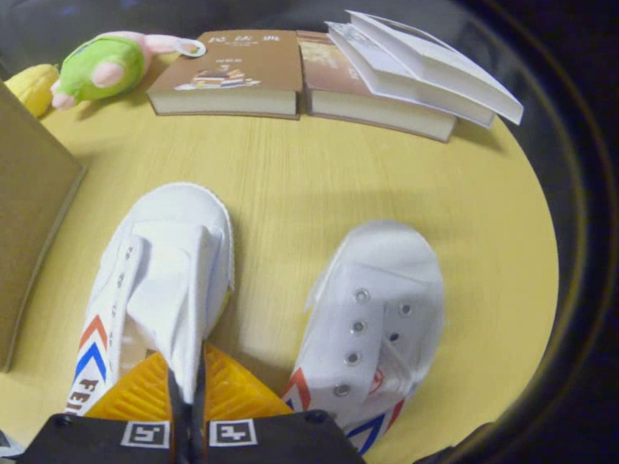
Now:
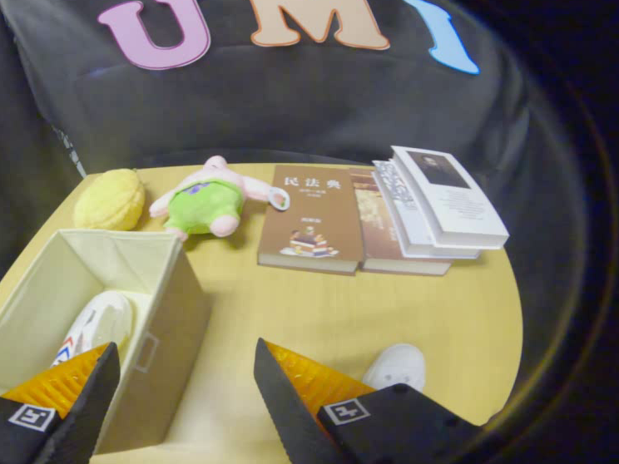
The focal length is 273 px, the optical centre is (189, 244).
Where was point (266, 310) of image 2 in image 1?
[154, 165]
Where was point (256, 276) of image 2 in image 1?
[152, 128]
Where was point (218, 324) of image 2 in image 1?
[90, 195]
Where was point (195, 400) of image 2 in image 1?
[48, 303]
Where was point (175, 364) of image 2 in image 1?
out of view
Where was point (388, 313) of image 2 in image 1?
[360, 170]
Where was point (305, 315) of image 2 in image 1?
[211, 169]
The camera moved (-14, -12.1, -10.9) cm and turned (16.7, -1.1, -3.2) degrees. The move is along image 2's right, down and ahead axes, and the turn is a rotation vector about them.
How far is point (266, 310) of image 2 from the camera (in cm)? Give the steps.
In image 1: (154, 165)
Lens distortion: too large to triangulate
Estimated depth ~ 37.8 cm
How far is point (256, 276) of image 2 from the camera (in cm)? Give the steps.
In image 1: (152, 128)
Lens distortion: too large to triangulate
Estimated depth ~ 42.5 cm
